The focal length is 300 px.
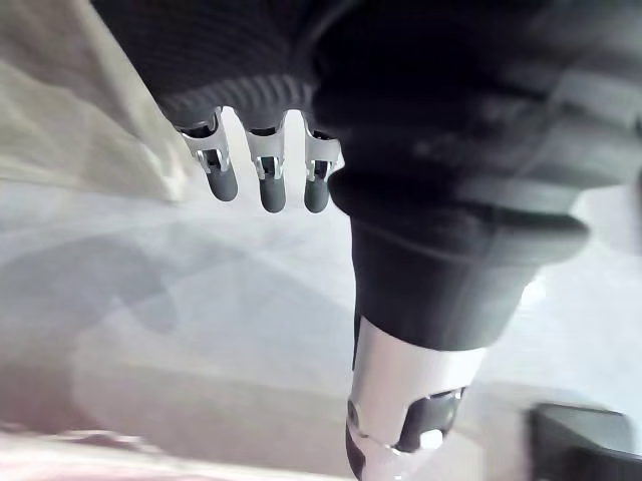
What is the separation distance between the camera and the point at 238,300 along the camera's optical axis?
14.2cm

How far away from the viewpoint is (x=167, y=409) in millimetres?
124

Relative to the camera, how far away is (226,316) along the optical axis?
0.139 metres

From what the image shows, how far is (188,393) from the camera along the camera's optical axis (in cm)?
12.7

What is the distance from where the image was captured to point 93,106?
0.126m

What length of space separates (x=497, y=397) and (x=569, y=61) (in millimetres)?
135

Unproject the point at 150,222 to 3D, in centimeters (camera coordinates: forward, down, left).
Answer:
(15.3, -1.3, 9.0)

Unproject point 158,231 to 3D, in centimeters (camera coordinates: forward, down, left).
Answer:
(15.2, -0.8, 8.5)

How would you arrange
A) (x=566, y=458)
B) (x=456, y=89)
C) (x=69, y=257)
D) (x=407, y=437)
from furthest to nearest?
(x=69, y=257) → (x=566, y=458) → (x=407, y=437) → (x=456, y=89)

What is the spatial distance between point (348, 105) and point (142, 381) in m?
0.137

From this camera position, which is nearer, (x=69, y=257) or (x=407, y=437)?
(x=407, y=437)

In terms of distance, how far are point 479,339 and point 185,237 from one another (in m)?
0.139

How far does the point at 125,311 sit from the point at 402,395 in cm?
12.9

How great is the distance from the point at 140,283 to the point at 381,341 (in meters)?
0.126

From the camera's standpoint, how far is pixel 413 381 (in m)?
0.063

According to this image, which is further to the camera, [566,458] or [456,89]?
[566,458]

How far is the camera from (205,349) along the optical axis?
13.3 centimetres

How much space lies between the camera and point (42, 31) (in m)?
0.096

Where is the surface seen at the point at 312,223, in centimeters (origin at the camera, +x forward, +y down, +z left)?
(15.9, -1.3, 0.9)

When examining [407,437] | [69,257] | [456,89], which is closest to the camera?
[456,89]

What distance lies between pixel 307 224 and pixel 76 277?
11.1 centimetres

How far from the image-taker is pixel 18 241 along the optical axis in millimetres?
145
